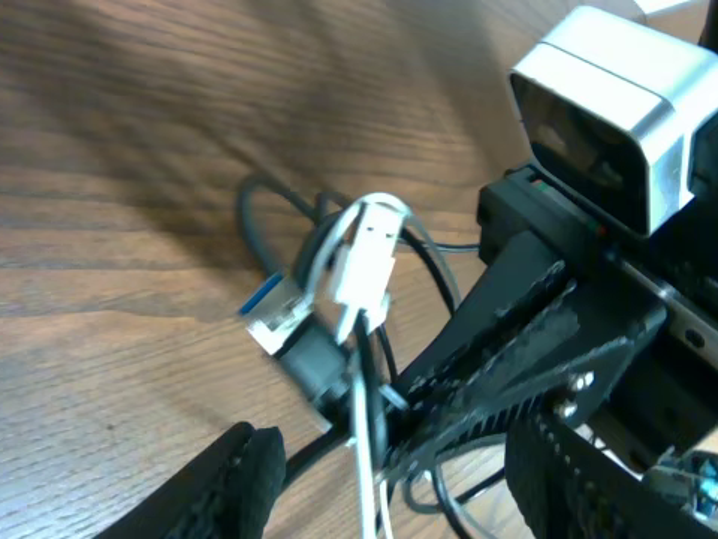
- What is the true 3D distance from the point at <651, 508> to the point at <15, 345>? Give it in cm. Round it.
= 18
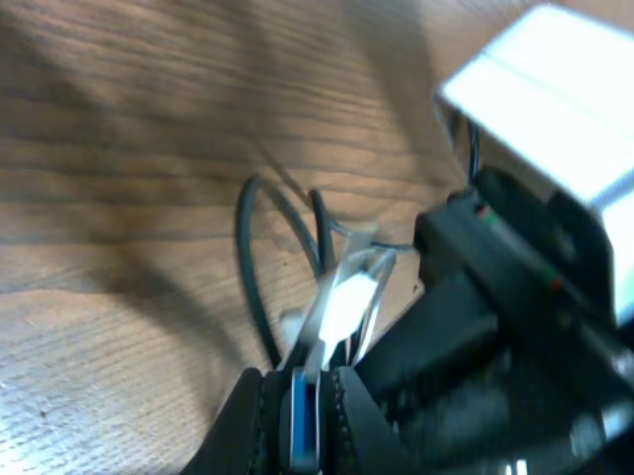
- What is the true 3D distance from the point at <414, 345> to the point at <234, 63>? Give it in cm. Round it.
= 15
